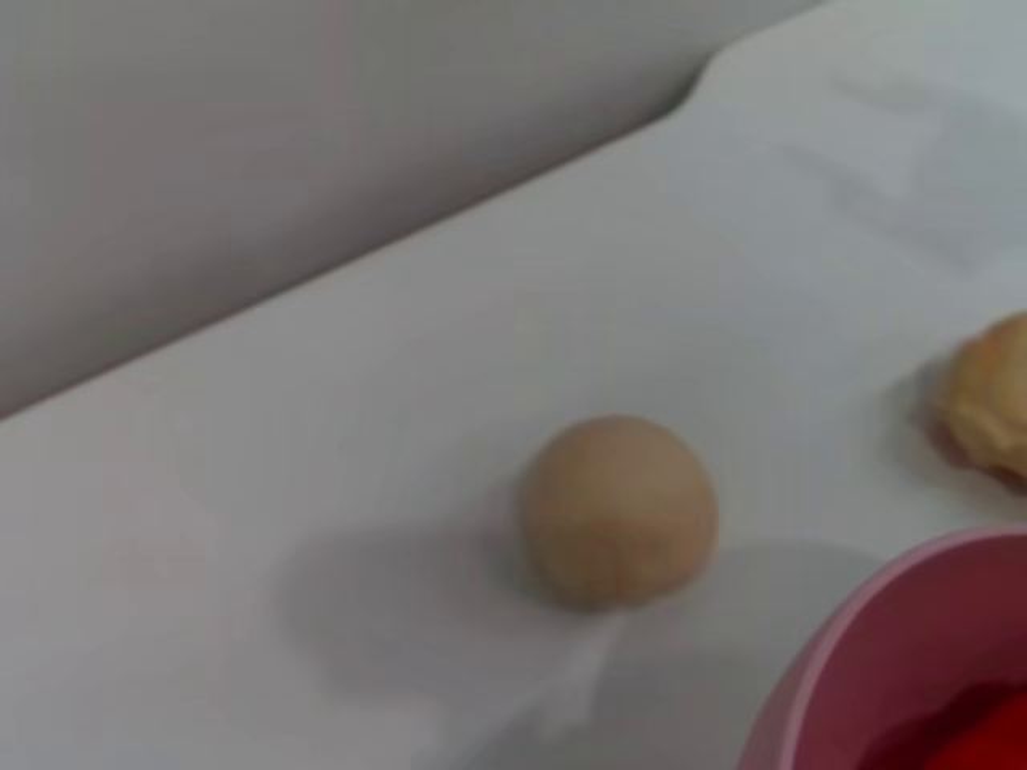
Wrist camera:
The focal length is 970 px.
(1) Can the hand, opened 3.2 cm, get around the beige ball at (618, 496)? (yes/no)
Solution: No.
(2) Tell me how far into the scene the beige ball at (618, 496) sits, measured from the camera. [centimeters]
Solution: 28.7
